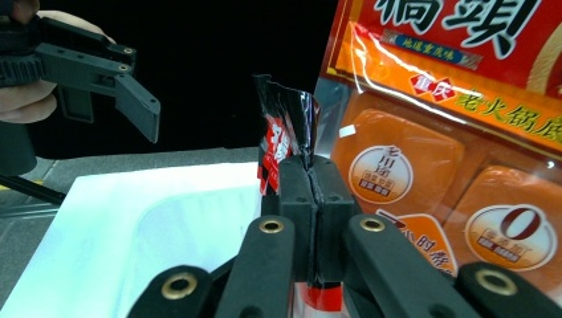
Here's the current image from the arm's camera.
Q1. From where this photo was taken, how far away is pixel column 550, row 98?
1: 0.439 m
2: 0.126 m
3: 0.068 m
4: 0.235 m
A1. 2

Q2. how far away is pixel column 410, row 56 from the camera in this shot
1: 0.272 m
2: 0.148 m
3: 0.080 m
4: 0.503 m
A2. 2

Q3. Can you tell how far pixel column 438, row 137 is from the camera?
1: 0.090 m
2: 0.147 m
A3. 2

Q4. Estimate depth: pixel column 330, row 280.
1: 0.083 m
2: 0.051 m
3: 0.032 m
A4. 1

